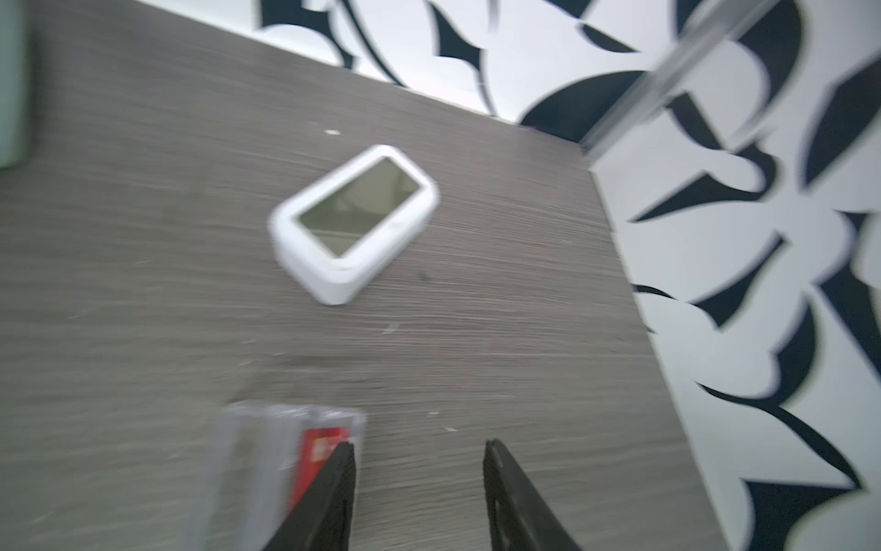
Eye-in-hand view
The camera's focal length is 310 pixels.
how far is the red card at (319,448) in front of gripper along the direction its pointing
Answer: 5.6 centimeters along the approach axis.
quick check: the red card at (319,448) left or right of the tool tip
Answer: From what I can see, left.
